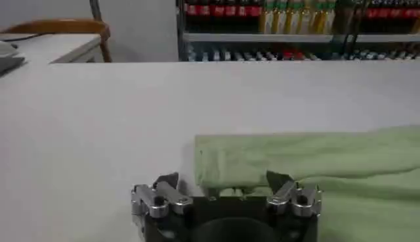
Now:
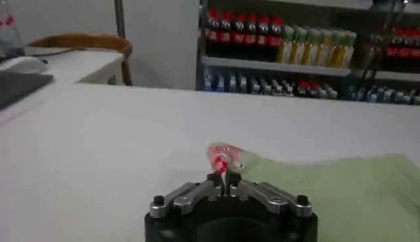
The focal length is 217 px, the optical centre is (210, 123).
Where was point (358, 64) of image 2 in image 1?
[340, 29]
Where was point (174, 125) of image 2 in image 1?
[155, 94]
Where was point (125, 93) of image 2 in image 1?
[103, 70]
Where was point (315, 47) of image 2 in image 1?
[296, 14]
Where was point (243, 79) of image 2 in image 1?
[227, 53]
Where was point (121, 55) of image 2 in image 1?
[98, 36]
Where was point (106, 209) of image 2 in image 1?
[89, 170]
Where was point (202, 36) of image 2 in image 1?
[181, 12]
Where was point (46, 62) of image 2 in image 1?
[17, 47]
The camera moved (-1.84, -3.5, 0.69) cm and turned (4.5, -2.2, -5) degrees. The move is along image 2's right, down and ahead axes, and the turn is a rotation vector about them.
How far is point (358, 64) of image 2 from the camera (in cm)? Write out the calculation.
Same point in image 1: (340, 29)
Lens distortion: small
Corrected for the turn = (340, 29) rotated by (-4.5, 2.2, 5) degrees = (355, 58)
Parallax in y = 58 - 64 = -6 px, too small to triangulate
Depth ~ 124.0 cm
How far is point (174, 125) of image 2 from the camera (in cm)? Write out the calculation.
Same point in image 1: (155, 94)
Lens distortion: small
Corrected for the turn = (155, 94) rotated by (-4.5, 2.2, 5) degrees = (166, 107)
Parallax in y = 107 - 125 = -18 px
Pixels from centre = 107 - 123 = -16 px
Depth = (focal length * move down - pixels from centre * move ahead) / parallax = (217 * (-3.5) - (-16) * 0.69) / (-18) = (-759.5 - (-11.04)) / (-18) = -748.46 / (-18) = 41.6 cm
